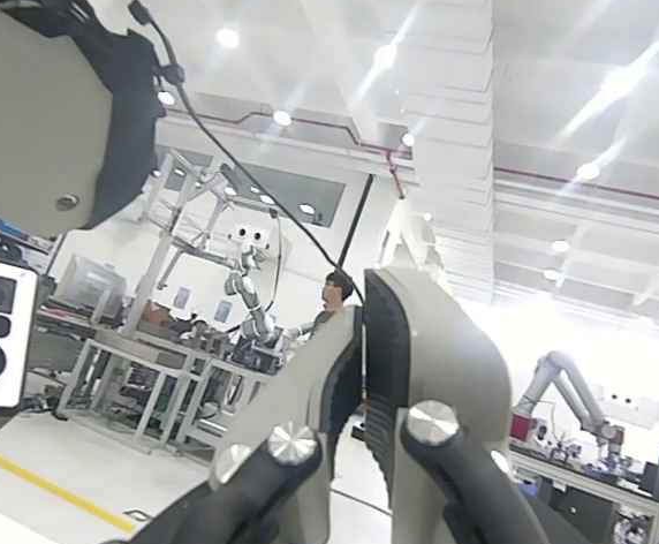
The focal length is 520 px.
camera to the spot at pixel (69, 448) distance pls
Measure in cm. 328.9
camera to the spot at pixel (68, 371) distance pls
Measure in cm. 421.3
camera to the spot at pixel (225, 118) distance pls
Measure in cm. 652.9
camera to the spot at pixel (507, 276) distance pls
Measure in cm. 654.8
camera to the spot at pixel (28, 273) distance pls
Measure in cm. 22.9
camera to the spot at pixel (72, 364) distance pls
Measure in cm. 420.7
